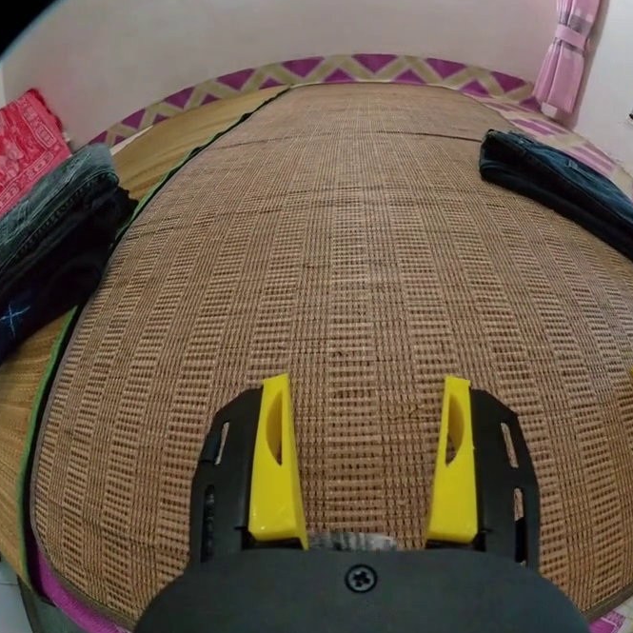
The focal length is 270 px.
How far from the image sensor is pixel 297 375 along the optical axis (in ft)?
0.376

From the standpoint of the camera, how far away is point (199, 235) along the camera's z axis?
0.698 feet

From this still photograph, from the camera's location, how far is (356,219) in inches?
7.05

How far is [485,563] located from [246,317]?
13.8 cm

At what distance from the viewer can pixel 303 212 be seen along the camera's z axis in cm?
19.2

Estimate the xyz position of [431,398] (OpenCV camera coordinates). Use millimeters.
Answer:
(47, 33, 99)

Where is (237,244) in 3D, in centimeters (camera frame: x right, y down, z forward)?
(-5.6, -5.1, 18.8)

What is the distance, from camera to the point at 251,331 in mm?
133

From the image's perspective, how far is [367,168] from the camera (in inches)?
9.25

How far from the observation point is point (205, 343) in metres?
0.140

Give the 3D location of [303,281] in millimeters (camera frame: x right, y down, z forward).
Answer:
(-7, -19, 147)

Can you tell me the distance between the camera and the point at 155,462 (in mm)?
98

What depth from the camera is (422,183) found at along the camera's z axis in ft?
0.688

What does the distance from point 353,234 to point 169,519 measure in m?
0.178
